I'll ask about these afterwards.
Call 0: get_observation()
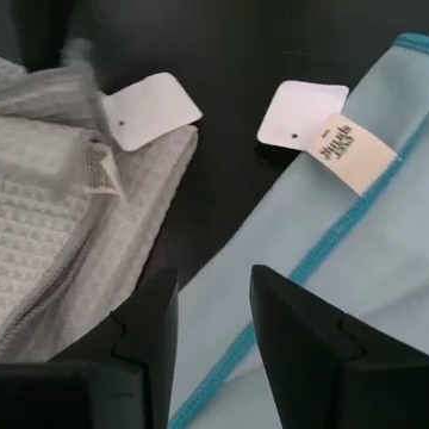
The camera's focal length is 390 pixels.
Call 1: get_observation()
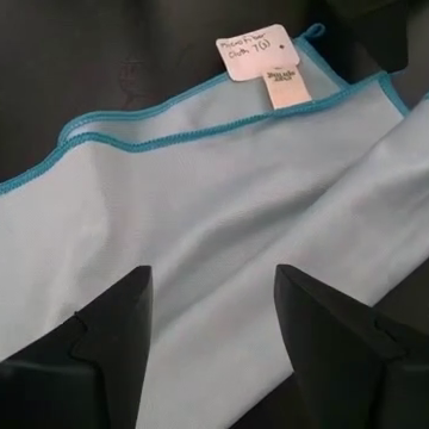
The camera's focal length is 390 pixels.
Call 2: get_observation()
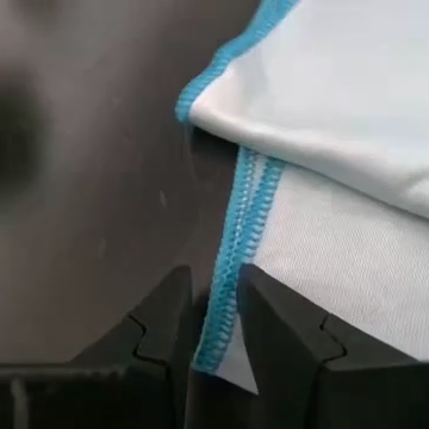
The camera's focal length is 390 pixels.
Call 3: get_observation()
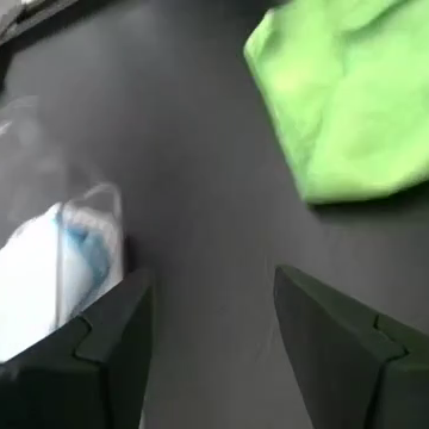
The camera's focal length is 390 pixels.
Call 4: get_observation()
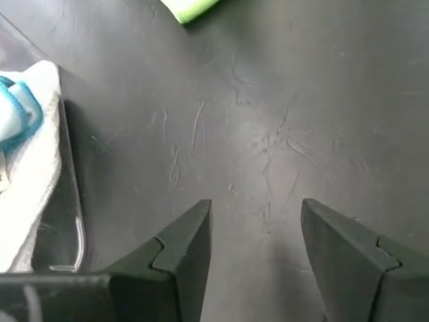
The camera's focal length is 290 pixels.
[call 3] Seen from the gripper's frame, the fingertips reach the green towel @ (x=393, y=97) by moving 11.8 centimetres right, 4.5 centimetres up and 14.7 centimetres forward.
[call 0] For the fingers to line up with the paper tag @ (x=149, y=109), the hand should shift 2.8 centimetres left.
